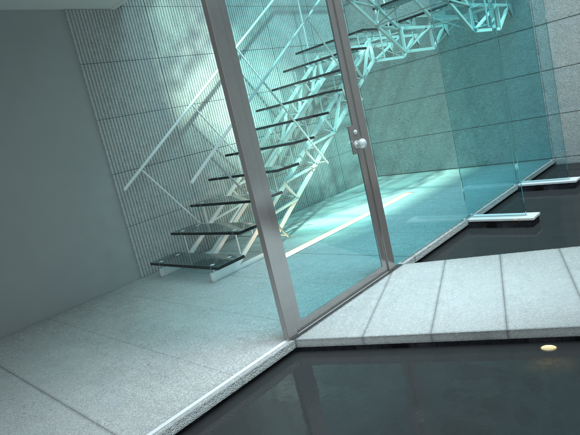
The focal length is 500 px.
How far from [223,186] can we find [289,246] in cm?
234

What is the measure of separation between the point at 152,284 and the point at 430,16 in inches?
102

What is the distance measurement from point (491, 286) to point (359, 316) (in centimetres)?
59

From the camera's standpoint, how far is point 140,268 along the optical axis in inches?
150

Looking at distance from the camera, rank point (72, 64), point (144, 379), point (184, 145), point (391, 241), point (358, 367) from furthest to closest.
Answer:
point (184, 145) → point (72, 64) → point (391, 241) → point (144, 379) → point (358, 367)

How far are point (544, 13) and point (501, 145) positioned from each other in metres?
1.22

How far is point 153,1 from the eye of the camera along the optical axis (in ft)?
13.1

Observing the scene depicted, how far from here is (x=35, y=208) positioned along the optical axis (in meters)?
3.31

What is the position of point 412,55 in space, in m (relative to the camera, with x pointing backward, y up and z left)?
(-2.99, 0.86, -0.73)

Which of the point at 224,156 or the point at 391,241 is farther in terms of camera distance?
the point at 224,156

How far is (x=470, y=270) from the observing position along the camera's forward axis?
244 cm

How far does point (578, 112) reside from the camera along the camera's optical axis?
4.46 m

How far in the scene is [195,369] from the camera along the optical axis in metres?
2.08

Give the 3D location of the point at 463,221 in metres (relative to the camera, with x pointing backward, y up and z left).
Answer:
(-3.33, -0.14, -1.15)

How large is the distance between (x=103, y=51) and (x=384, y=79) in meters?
2.15

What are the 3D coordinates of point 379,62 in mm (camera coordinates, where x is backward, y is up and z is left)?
(-2735, 749, -486)

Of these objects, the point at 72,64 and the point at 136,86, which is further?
the point at 136,86

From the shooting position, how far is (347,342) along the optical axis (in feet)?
6.71

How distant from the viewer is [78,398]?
81.0 inches

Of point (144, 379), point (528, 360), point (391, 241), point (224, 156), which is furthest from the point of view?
point (224, 156)

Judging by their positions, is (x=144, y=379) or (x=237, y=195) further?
(x=237, y=195)

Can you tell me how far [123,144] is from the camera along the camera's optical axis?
12.4 ft

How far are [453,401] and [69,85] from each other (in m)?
3.17
